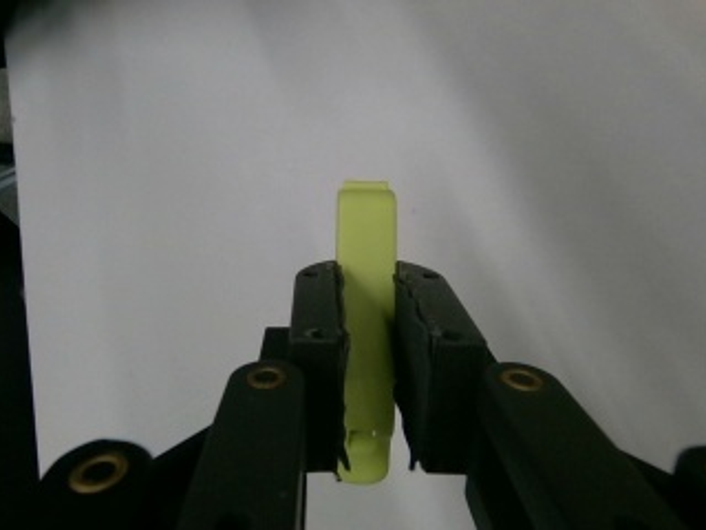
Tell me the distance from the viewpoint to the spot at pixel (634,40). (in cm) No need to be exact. 19 cm
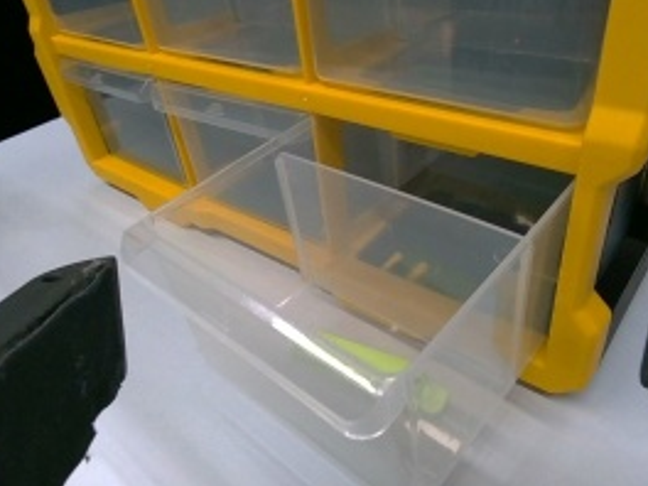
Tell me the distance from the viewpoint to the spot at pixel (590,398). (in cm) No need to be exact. 22 cm
